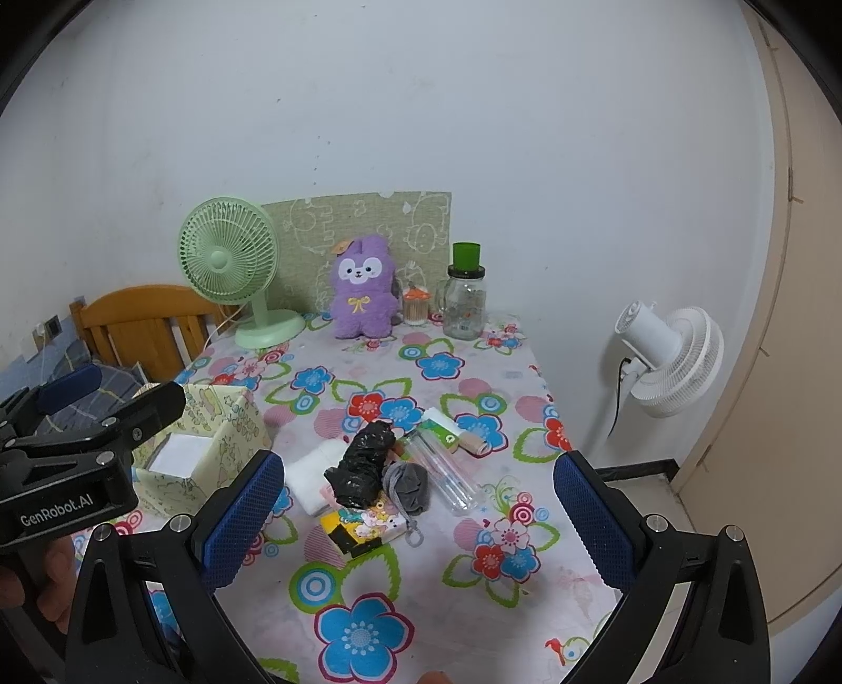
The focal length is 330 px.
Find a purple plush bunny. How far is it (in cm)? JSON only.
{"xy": [363, 295], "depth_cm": 62.9}
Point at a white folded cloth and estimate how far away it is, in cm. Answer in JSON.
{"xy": [316, 476], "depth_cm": 33.1}
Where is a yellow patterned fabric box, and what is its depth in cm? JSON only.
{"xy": [206, 453], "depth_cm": 25.5}
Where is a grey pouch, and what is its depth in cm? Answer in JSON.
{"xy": [408, 484], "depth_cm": 29.5}
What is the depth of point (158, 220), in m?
0.644
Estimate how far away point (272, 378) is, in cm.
53.7
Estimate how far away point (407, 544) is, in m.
0.284
